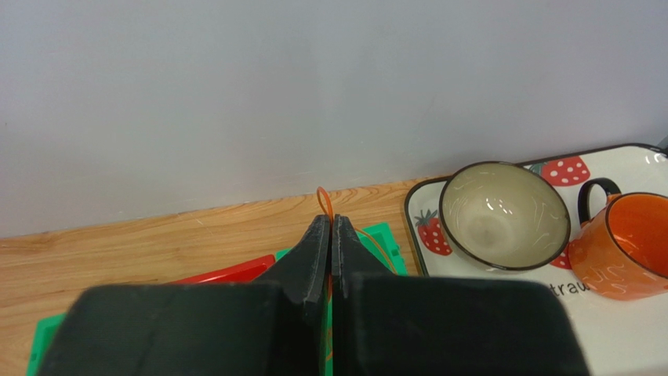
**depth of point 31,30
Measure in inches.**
Roughly 9.7 inches.

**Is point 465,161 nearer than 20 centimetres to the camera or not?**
Nope.

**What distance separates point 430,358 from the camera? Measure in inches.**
Roughly 1.2 inches.

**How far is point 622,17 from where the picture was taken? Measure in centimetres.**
Roughly 29.1 centimetres.

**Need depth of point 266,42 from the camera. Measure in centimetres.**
Roughly 27.5 centimetres.

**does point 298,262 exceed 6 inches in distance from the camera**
Nope.

